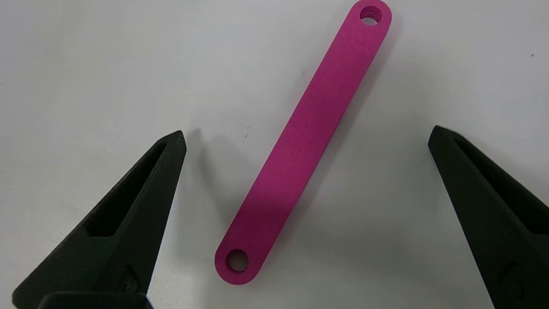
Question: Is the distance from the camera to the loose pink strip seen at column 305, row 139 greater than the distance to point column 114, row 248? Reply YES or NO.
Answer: YES

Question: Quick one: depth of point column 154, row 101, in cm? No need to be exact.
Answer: approximately 15 centimeters

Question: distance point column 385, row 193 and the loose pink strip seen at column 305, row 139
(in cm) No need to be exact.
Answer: approximately 4 centimeters

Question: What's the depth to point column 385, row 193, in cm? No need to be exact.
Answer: approximately 13 centimeters

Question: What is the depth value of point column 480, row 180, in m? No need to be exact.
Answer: approximately 0.09 meters

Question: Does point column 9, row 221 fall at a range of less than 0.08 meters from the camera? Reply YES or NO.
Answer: NO

